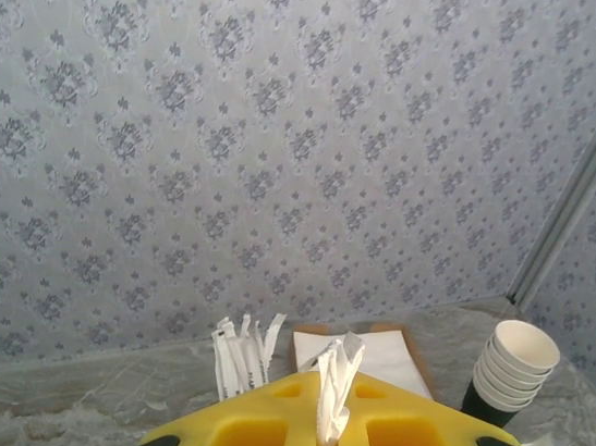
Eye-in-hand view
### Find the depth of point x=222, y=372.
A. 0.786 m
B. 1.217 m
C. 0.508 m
C

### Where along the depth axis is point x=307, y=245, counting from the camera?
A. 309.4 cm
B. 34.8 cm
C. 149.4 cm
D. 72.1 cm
D

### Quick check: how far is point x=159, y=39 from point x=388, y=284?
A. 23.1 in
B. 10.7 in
A

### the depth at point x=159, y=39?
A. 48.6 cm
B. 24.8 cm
A

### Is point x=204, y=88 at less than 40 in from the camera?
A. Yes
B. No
A

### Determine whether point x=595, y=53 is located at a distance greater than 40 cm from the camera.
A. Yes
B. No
A

